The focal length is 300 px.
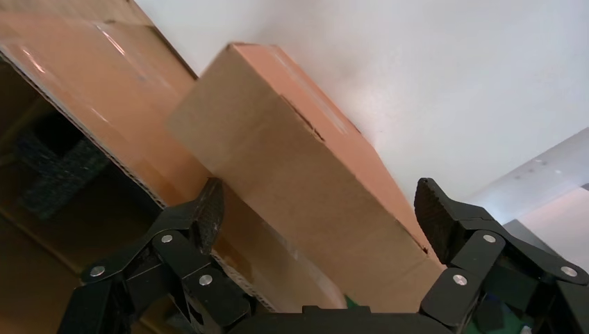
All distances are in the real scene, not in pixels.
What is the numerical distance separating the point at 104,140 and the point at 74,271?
11.59 inches

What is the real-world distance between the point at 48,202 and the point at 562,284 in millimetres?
404

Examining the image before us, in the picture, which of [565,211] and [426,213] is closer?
[426,213]

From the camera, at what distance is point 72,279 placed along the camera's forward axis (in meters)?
0.371

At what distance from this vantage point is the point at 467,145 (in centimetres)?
41.4

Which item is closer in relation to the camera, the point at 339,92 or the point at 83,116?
the point at 83,116

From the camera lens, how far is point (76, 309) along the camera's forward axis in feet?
0.256

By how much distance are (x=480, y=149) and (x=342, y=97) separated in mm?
213

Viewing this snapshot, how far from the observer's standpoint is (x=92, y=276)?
0.090m

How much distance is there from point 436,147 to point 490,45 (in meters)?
0.135

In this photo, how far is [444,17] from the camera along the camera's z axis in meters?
0.333

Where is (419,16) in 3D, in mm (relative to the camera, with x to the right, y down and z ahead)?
(137, -170, 330)

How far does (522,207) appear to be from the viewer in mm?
839

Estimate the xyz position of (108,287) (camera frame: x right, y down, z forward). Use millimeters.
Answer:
(-53, 33, 85)

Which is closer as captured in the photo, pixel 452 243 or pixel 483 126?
pixel 452 243

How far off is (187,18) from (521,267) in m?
0.351

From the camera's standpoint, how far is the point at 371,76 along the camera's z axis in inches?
14.21

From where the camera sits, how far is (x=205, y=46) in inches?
13.18

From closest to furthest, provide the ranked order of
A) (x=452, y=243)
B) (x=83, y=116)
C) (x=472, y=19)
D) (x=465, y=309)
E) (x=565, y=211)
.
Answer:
(x=465, y=309)
(x=452, y=243)
(x=83, y=116)
(x=472, y=19)
(x=565, y=211)

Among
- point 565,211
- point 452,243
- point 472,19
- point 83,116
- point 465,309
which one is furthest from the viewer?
point 565,211

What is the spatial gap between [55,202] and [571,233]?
1033 millimetres

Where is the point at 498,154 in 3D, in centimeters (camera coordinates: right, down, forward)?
(28.6, -2.3, 42.3)

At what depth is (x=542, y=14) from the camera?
336 millimetres
